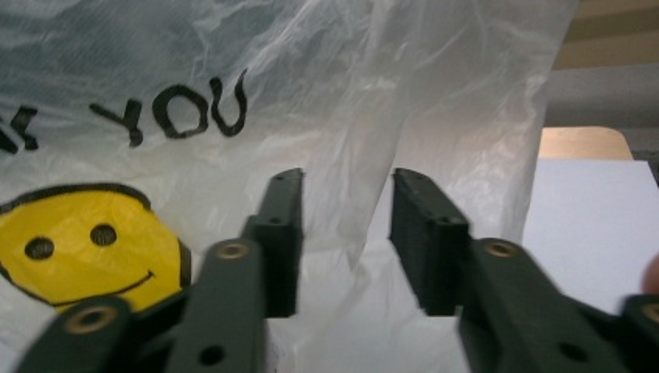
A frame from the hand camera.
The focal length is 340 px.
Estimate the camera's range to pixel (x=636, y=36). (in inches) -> ~45.8 inches
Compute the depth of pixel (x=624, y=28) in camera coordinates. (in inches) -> ~45.8 inches
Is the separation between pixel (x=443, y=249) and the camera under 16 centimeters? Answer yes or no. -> Yes
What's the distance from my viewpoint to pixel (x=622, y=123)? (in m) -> ~1.475 meters
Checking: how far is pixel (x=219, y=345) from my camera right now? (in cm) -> ~5.0 centimeters
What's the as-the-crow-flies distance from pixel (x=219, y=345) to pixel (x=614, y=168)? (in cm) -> ~38.5 centimeters
